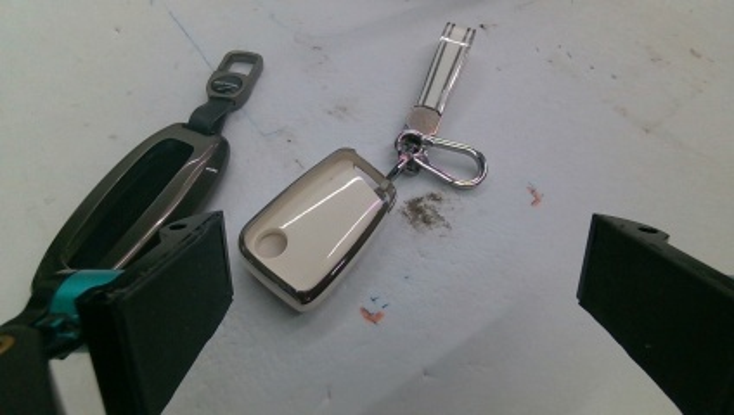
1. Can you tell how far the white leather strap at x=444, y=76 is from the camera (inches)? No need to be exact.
8 in
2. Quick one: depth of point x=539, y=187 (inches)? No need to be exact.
7 in
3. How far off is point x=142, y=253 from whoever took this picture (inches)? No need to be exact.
5 in
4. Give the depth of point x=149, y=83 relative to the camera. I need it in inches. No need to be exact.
8 in
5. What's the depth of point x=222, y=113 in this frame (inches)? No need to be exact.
7 in
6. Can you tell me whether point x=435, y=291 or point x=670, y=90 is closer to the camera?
point x=435, y=291
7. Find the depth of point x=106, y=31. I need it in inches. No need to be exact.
9 in
